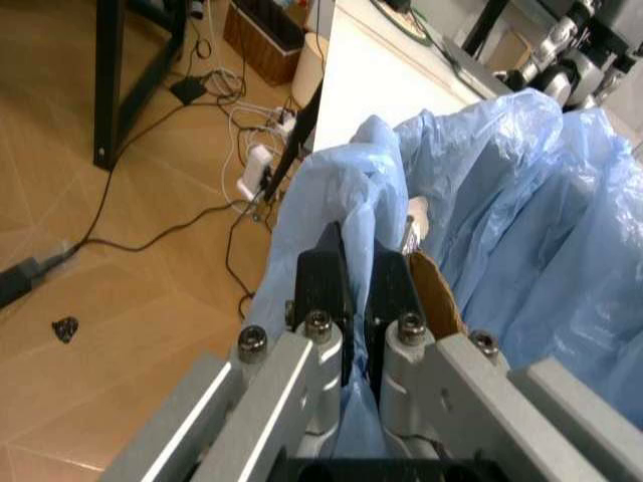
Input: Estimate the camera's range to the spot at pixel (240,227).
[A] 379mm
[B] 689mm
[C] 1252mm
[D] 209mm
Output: [C] 1252mm
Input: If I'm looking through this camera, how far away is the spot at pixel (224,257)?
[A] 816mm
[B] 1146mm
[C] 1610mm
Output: [B] 1146mm
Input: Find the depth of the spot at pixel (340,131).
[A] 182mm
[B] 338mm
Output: [B] 338mm
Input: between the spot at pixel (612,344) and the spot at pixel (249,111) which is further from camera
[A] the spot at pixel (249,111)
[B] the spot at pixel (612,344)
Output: [A] the spot at pixel (249,111)
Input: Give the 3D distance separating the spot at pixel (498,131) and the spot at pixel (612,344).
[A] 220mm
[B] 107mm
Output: [B] 107mm
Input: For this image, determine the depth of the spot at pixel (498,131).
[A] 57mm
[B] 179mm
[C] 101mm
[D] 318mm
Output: [B] 179mm
